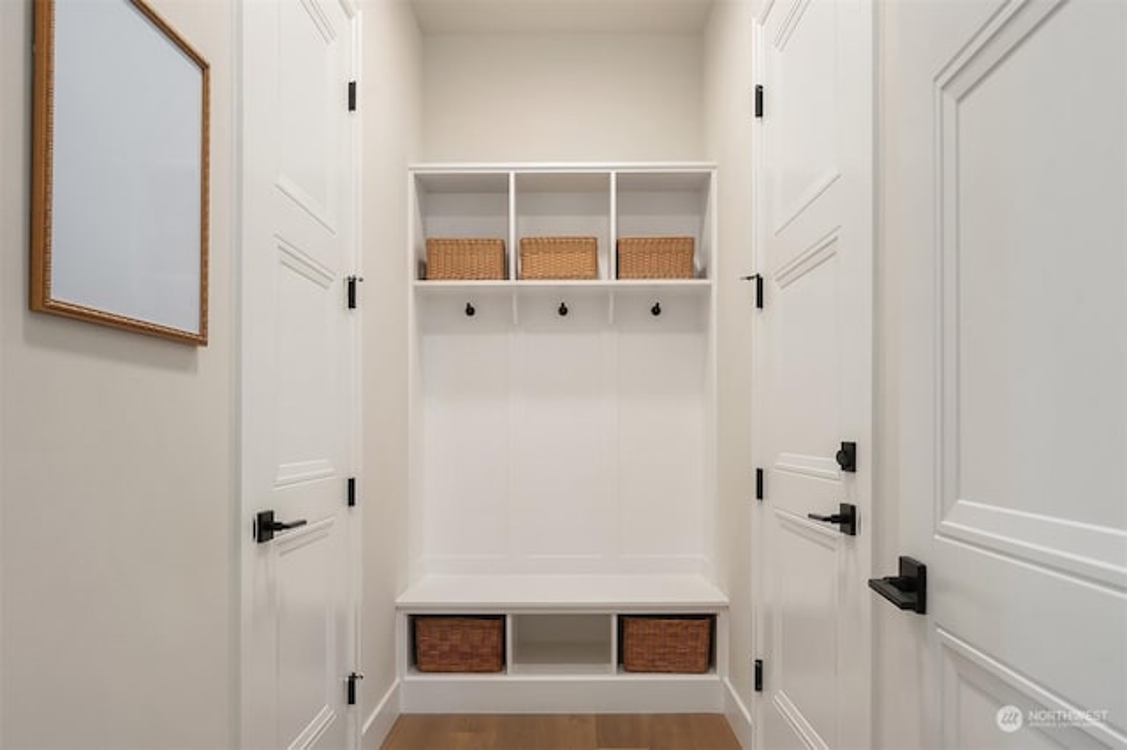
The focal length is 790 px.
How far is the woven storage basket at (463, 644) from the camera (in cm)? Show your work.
Edge pixels: (411, 645), (505, 645)
Physical span ≈ 37.6 cm
Span in pixels = 505 - 411 = 94 px
Depth = focal length · physical span / span in pixels = 790 · 37.6 / 94 = 316.0 cm
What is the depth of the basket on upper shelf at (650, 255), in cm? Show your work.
Edge pixels: (616, 258), (694, 257)
Physical span ≈ 34.4 cm
Span in pixels = √((694 - 616)² + (258 - 257)²) = 78 px
Depth = focal length · physical span / span in pixels = 790 · 34.4 / 78 = 348.4 cm
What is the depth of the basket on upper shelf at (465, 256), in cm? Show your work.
Edge pixels: (425, 259), (506, 259)
Physical span ≈ 35.7 cm
Span in pixels = 506 - 425 = 81 px
Depth = focal length · physical span / span in pixels = 790 · 35.7 / 81 = 348.2 cm
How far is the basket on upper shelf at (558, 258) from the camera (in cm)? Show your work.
Edge pixels: (518, 259), (598, 259)
Physical span ≈ 34.9 cm
Span in pixels = 598 - 518 = 80 px
Depth = focal length · physical span / span in pixels = 790 · 34.9 / 80 = 344.6 cm
